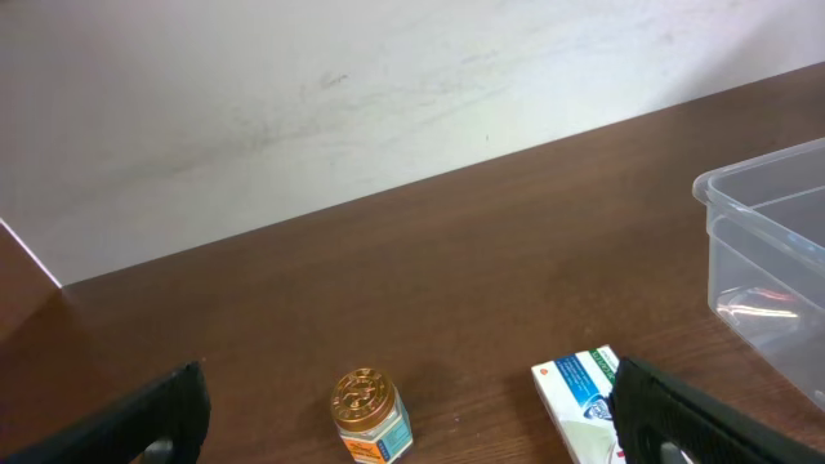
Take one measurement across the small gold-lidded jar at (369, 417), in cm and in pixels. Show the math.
Real size ≈ 3.9 cm
Edges: (339, 430), (402, 404)
Size in pixels = √((402 - 339)² + (430 - 404)²) = 68 px
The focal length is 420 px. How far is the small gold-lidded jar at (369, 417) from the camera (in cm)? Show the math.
Depth = focal length × real size / size in pixels = 420 × 3.9 / 68 = 24.1 cm
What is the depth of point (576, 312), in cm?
32.5
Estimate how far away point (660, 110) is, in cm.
61.5
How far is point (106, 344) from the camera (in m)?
0.469
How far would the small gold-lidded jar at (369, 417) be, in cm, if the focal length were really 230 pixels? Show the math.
Depth = focal length × real size / size in pixels = 230 × 3.9 / 68 = 13.2 cm
